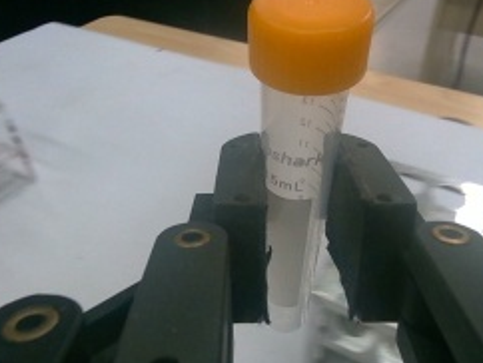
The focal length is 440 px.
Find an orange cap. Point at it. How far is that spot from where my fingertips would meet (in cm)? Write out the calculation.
Where the fingertips would meet: at (299, 200), depth ≈ 11.2 cm
Orange cap: at (310, 14), depth ≈ 6.7 cm
Forward = object depth - fingertip depth = 6.7 - 11.2 = -4.5 cm
Right of the fingertips ≈ -0.2 cm
Down from the fingertips ≈ -3.1 cm
Total distance = √(forward² + right² + down²) = √((-4.5)² + (-0.2)² + (-3.1)²) = 5.5 cm
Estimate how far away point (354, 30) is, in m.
0.067
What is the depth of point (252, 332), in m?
0.245
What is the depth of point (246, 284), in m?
0.080
